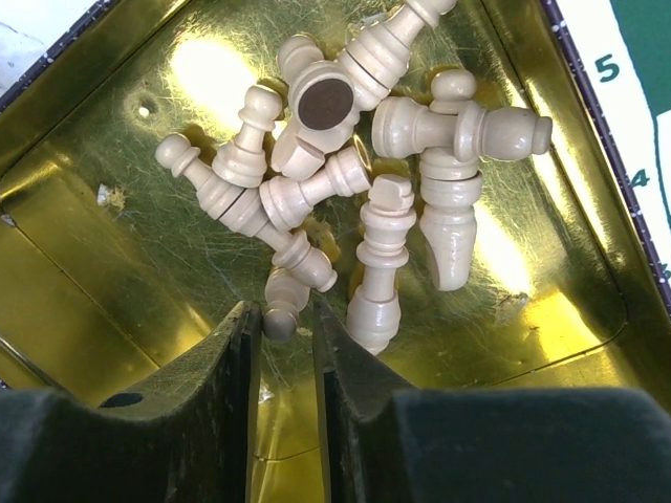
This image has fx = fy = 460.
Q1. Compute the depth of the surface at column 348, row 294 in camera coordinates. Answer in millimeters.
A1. I'd estimate 166 mm.

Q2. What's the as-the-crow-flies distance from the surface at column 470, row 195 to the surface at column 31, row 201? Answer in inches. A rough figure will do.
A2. Around 6 in, point to point.

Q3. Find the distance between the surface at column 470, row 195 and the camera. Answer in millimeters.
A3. The surface at column 470, row 195 sits about 128 mm away.

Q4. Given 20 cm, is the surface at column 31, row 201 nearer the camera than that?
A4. Yes

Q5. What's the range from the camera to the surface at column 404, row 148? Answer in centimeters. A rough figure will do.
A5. Looks like 12 cm.

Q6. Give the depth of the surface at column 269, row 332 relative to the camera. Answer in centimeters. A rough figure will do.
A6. Looks like 14 cm.

